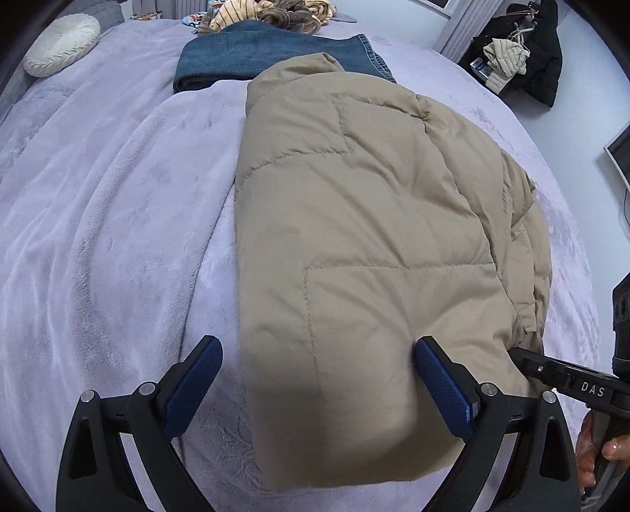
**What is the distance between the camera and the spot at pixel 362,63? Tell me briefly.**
36.4 cm.

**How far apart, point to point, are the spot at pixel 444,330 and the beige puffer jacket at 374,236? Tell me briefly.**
roughly 6.2 cm

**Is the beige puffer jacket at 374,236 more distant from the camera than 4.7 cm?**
yep

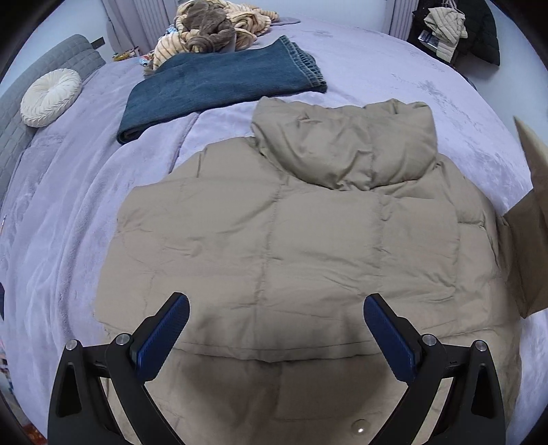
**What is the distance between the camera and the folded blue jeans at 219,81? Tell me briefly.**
32.3 cm.

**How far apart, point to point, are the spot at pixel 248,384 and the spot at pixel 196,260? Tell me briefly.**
roughly 11.2 cm

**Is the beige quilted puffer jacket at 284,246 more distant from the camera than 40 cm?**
nope

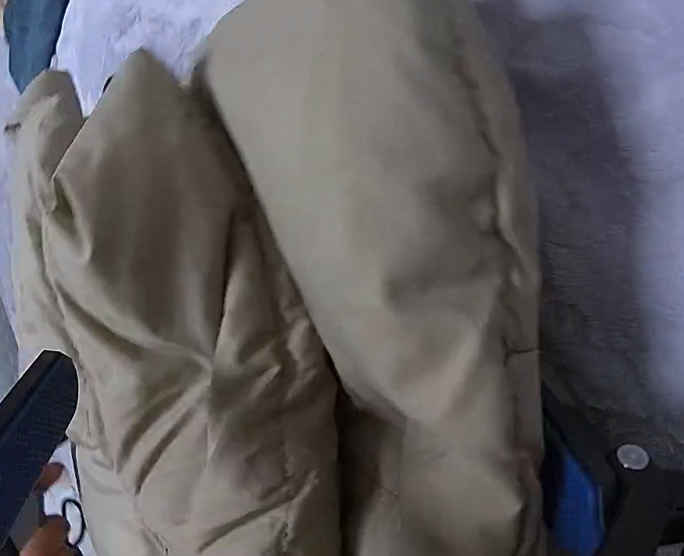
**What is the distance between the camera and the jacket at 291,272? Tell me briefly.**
10.5 cm.

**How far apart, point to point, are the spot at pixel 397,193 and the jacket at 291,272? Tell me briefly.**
roughly 3.5 cm

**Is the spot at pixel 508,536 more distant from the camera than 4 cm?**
yep

